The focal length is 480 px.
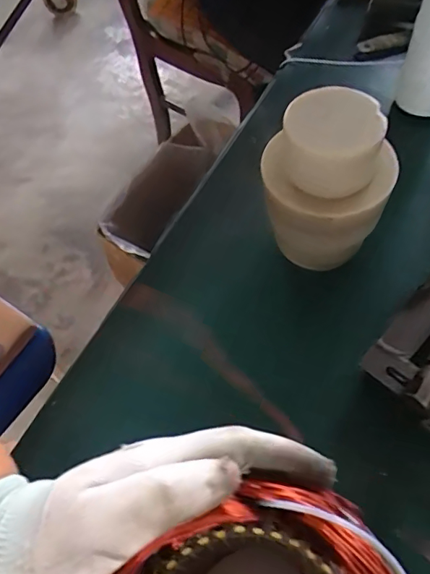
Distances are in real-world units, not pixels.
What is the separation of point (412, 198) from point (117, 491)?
429mm

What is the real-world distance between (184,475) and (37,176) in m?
1.600

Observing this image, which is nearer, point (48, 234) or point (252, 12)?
point (252, 12)

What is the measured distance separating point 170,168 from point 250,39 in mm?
298

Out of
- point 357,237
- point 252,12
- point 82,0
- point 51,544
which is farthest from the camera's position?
point 82,0

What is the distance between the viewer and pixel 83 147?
1.664 meters

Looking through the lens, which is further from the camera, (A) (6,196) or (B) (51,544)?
(A) (6,196)

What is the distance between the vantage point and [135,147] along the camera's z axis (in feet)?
5.411

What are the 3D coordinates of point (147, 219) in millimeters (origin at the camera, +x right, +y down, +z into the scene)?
(-150, -151, 1079)

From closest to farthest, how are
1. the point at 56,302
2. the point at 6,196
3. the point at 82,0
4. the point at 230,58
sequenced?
the point at 230,58 → the point at 56,302 → the point at 6,196 → the point at 82,0

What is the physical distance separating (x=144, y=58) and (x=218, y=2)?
0.409 meters

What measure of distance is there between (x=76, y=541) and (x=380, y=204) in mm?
312

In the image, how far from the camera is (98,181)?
1.544 m

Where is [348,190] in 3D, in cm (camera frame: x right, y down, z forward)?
(10.9, -7.8, 38.6)

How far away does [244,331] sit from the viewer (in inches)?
23.39

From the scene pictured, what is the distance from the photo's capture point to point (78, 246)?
147.0 centimetres

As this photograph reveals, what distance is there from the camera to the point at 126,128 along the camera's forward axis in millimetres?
1672

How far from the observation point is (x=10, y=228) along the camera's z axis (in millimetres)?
1498

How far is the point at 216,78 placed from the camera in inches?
43.97

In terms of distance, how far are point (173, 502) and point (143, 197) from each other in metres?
0.925

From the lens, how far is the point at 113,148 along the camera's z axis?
5.247ft

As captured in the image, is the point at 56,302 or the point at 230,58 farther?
the point at 56,302

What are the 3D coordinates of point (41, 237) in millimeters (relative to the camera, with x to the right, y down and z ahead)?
(-536, -153, 1506)
